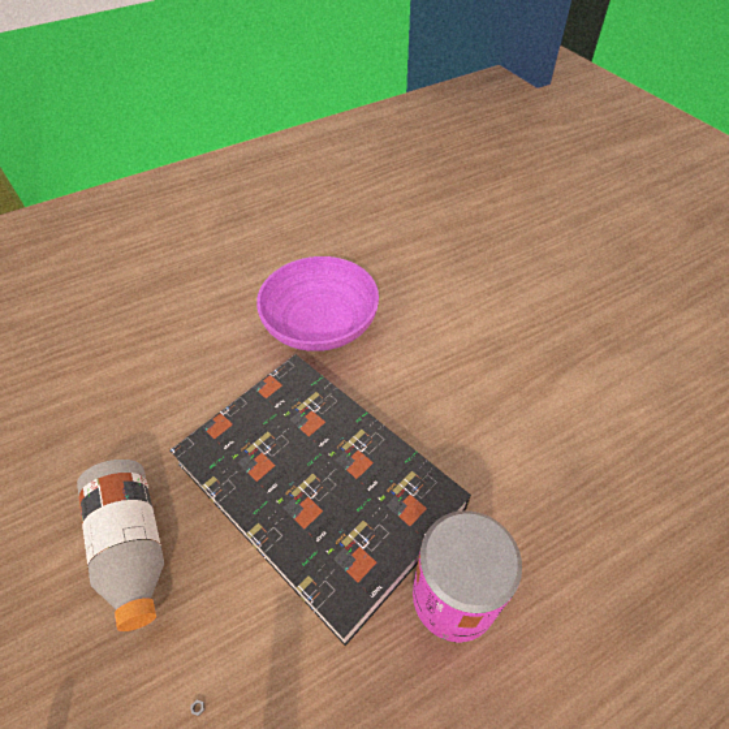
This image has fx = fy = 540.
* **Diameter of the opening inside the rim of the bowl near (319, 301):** 14.0 cm
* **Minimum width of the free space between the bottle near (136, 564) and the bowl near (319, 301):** 19.9 cm
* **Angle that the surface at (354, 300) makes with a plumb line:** 57 degrees
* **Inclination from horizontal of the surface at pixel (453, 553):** 0 degrees
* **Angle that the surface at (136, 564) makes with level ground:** 42 degrees
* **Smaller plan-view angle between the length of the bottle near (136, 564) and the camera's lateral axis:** 66 degrees
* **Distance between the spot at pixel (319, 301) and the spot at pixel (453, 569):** 40.7 cm
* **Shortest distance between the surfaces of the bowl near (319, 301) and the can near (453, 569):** 25.0 cm
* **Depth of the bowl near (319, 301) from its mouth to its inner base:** 3.8 cm
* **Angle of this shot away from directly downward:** 37 degrees
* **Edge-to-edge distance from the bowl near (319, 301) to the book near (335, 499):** 1.0 cm
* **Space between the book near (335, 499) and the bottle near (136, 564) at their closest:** 2.8 cm
